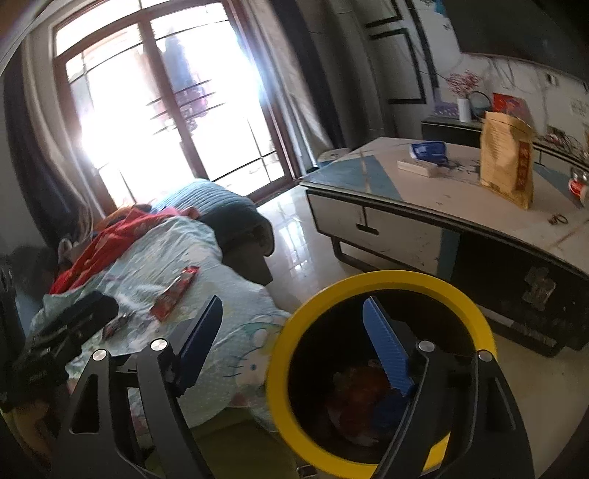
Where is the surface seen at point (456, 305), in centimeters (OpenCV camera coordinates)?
(20.7, 8.1, 22.4)

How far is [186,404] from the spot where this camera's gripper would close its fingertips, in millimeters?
184

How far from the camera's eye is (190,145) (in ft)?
5.065

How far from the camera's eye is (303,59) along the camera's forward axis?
1.438 metres

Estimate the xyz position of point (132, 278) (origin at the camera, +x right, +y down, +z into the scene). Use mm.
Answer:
(-363, 82, 412)

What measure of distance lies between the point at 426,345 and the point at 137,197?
1944 mm

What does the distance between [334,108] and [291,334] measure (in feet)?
6.946

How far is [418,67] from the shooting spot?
1.364 m

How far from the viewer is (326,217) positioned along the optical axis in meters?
0.957

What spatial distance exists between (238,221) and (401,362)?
0.853 metres

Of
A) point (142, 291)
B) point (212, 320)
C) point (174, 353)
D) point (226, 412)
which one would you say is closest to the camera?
point (174, 353)

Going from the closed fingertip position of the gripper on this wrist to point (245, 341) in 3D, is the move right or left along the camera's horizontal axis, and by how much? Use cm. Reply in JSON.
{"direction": "left", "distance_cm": 5.3}

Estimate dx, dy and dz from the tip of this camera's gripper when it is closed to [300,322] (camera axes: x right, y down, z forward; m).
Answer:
(0.008, 0.068, 0.150)

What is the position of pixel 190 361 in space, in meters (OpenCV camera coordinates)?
(-0.041, 0.048, 0.075)

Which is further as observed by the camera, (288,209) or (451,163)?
(288,209)

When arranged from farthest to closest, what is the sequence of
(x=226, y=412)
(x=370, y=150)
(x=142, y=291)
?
(x=370, y=150), (x=142, y=291), (x=226, y=412)

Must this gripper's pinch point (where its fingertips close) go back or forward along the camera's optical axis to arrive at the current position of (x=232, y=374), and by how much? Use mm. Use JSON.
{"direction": "forward", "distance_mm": 72}

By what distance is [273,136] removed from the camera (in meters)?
1.939

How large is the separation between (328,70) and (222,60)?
965 millimetres

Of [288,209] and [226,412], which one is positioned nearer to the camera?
[226,412]

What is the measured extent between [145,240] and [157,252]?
0.125 meters

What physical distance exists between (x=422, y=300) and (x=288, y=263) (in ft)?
3.336

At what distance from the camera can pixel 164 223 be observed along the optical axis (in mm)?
570

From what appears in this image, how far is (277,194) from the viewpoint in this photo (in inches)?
82.88

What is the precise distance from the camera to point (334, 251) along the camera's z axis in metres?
1.104

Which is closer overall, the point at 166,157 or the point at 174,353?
the point at 174,353

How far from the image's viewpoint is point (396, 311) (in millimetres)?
300
